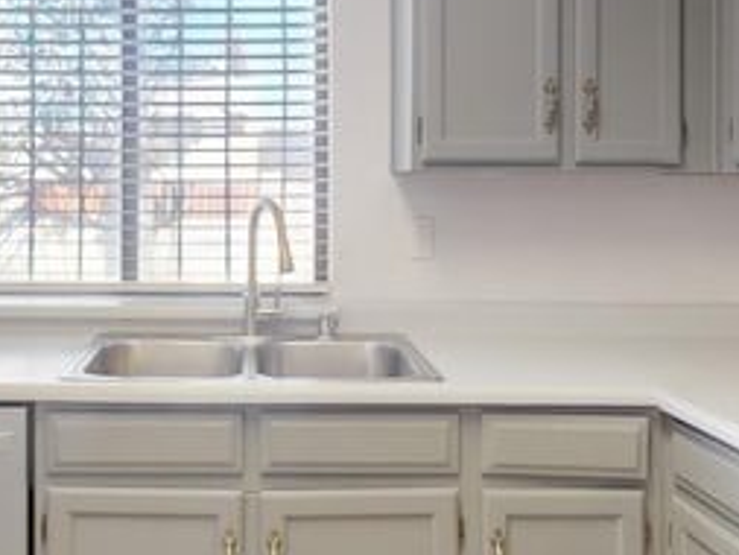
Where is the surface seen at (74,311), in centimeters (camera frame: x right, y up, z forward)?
(-75, -8, 304)

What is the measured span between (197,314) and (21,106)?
74 centimetres

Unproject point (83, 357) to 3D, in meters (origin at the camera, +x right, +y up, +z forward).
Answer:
(-0.63, -0.17, 2.66)

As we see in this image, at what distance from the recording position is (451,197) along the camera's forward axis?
3.00 meters

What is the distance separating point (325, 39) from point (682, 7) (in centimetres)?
98

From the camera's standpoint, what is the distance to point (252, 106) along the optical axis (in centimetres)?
310

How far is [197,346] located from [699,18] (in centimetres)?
145

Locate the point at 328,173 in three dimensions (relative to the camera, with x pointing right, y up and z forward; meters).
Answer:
(-0.11, 0.28, 3.07)

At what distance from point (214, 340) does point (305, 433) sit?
695mm

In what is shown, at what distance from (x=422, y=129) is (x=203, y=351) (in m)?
0.80

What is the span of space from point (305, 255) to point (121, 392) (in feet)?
2.91

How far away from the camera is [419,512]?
2298mm

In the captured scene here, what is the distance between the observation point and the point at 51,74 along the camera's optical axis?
10.2ft

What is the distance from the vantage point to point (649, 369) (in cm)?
242

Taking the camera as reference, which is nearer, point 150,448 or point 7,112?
point 150,448

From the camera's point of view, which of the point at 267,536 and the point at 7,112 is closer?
the point at 267,536

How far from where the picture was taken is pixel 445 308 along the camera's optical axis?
3.00 m

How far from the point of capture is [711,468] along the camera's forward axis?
1981 millimetres

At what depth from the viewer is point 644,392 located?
2196 mm

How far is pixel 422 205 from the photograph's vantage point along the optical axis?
9.88 feet

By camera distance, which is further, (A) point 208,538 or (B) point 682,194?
(B) point 682,194
